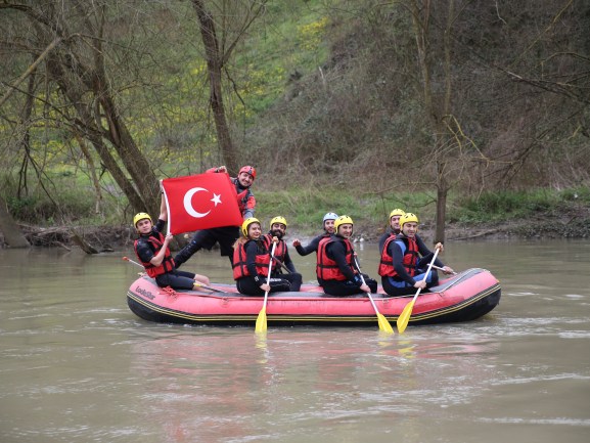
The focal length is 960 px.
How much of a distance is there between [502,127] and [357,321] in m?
11.2

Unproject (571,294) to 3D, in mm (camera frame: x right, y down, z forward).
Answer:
(3343, 879, 11640)

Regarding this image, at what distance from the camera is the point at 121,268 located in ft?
53.0

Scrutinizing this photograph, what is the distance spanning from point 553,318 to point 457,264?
528cm

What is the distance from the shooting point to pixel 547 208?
799 inches

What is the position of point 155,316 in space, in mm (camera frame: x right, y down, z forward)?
(-1474, 1008, 10210)

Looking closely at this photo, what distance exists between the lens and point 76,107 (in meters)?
15.3

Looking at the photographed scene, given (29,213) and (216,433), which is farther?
(29,213)

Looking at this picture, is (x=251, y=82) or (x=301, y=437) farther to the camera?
(x=251, y=82)

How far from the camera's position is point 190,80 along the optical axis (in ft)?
56.7

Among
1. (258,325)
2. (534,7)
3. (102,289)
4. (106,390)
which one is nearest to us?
(106,390)

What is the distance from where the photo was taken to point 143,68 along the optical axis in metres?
14.7

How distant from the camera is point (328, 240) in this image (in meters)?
9.92

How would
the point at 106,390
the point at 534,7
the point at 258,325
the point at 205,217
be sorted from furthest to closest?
the point at 534,7
the point at 205,217
the point at 258,325
the point at 106,390

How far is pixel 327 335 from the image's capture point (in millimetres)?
9327

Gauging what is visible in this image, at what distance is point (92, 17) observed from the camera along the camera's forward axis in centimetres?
1467

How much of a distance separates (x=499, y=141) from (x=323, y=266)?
9.28 m

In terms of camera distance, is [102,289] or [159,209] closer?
[102,289]

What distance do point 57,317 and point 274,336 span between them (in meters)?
2.84

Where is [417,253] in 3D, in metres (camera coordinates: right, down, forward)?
(1.27, 0.33, 9.99)

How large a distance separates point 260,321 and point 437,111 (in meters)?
11.0

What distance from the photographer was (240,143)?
21.1 metres

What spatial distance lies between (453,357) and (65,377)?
3.15 meters
